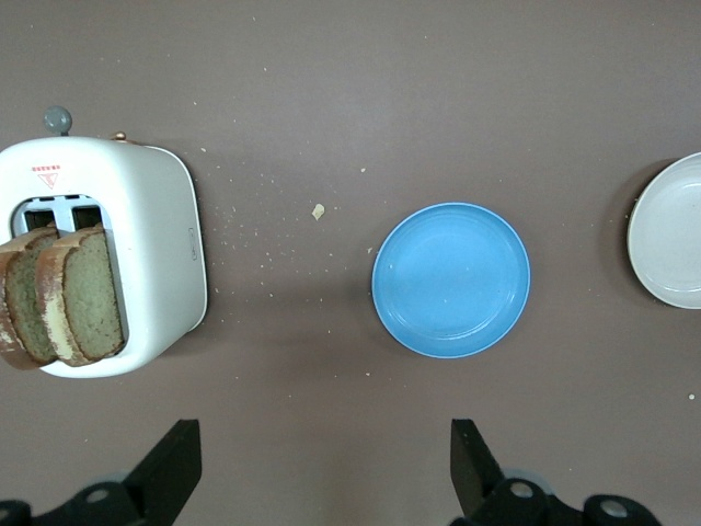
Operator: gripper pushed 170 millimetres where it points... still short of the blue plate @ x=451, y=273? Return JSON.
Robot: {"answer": true}
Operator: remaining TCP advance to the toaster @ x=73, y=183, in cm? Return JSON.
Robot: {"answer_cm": 21.1}
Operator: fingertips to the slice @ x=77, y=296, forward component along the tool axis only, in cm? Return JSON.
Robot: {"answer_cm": 16.8}
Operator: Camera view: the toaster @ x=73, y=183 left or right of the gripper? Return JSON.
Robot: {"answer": "left"}
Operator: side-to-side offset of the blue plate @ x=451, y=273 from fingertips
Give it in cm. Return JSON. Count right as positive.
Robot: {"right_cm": 13.5}
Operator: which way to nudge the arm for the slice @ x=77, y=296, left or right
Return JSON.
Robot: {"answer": "left"}
